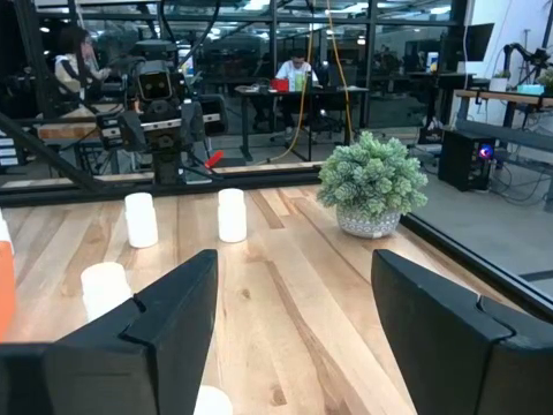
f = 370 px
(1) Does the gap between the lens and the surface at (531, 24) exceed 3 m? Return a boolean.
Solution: True
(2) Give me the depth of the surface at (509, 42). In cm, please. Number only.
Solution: 396.8
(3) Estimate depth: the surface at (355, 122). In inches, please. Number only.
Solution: 175.6
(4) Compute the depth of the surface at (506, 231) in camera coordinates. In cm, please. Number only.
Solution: 266.8
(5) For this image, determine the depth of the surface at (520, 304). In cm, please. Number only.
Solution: 40.8
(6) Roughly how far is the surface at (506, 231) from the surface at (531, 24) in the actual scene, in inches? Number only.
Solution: 101.6
